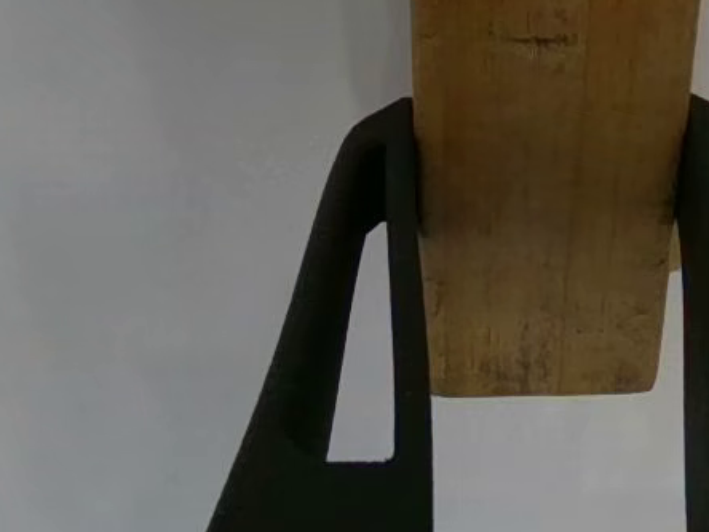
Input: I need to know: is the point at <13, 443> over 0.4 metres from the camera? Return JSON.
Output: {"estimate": false}
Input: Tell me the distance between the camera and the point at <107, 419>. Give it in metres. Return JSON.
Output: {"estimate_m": 0.209}
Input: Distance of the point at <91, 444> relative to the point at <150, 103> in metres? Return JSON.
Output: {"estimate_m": 0.076}
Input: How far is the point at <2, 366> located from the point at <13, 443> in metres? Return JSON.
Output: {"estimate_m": 0.019}
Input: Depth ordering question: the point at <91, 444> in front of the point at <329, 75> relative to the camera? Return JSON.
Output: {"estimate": false}
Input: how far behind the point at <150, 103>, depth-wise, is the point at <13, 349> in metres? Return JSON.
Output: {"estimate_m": 0.027}
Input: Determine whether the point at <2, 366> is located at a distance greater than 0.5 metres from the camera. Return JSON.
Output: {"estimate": false}
